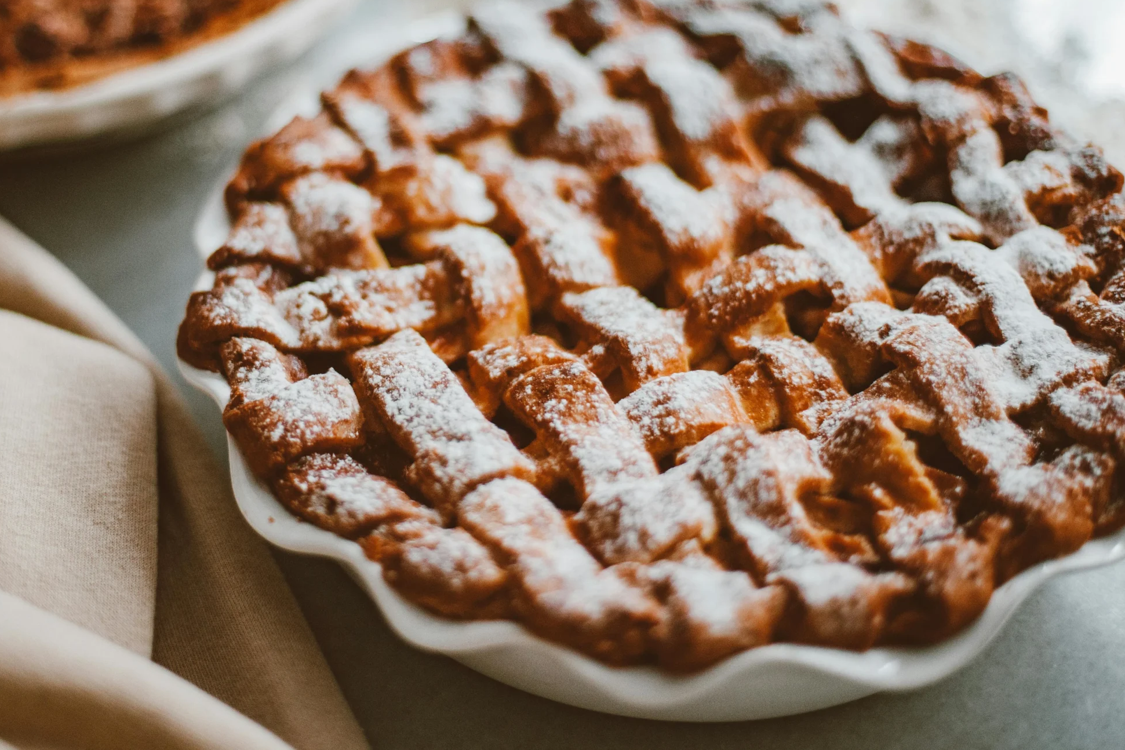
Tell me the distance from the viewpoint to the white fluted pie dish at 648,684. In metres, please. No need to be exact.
0.36 m
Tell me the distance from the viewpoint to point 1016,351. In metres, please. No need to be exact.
0.42 m
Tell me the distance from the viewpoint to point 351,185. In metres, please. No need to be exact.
0.49 m
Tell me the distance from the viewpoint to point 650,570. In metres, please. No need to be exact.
0.37 m
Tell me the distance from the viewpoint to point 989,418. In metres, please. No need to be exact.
0.40 m
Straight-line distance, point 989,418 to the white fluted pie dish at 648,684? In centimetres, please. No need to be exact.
13 cm
